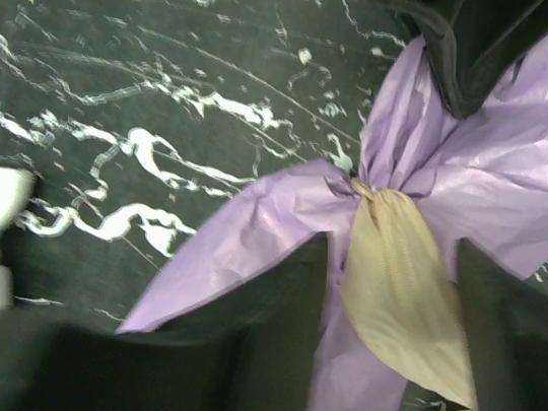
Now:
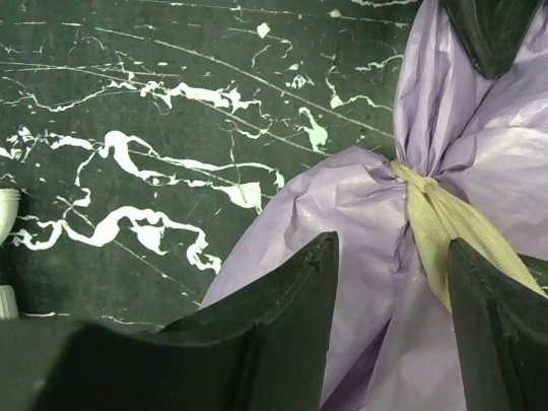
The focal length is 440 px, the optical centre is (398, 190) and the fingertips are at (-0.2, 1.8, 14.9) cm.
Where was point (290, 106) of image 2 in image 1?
[320, 131]
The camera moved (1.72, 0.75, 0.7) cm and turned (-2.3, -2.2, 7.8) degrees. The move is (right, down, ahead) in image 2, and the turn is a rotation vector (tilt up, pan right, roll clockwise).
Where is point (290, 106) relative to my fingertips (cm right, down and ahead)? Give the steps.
Same point in image 1: (320, 131)
Lens distortion: small
With the camera's turn undone = (320, 131) rotated by (2.3, 2.2, -7.8) degrees = (328, 123)
Parallax in x = 328 − 290 = 38 px
Pixels from centre = 328 − 398 = -70 px
Depth = (focal length × move right − pixels from centre × move ahead) ÷ parallax = (440 × 1.72 − (-70) × 0.7) ÷ 38 = (756.8 − (-49)) ÷ 38 = 805.8 ÷ 38 = 21.2 cm
Right of the camera = (x − centre x) × depth ÷ focal length = (290 − 398) × 21.2 ÷ 440 = -5.2 cm
Down from the camera = (y − centre y) × depth ÷ focal length = (106 − 190) × 21.2 ÷ 440 = -4.0 cm
Offset = (right, down, depth) − fingertips = (-5.2, -4.0, 21.2) − (-0.2, 1.8, 14.9) = (-5.0, -5.8, 6.3) cm
Between the fingers? no
